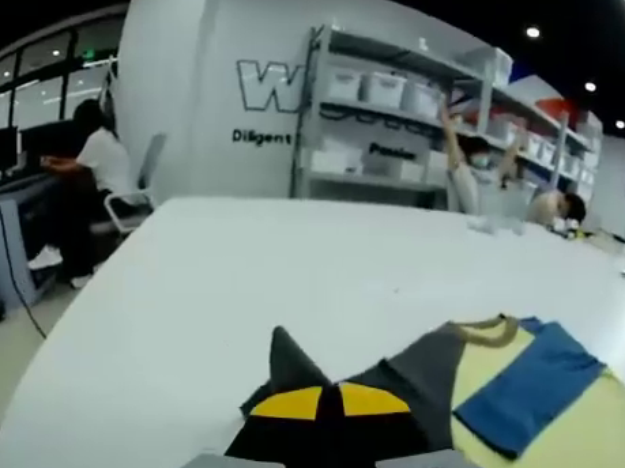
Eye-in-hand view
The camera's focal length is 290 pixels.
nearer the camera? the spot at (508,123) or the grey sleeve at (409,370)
the grey sleeve at (409,370)
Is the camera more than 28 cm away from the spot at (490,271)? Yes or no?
yes
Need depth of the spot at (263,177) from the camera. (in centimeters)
approximately 252.0 cm
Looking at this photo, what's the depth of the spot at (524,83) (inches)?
approximately 108.0 in
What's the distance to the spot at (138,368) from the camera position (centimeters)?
approximately 23.4 cm
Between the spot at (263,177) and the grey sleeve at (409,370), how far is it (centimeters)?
approximately 240.1 cm
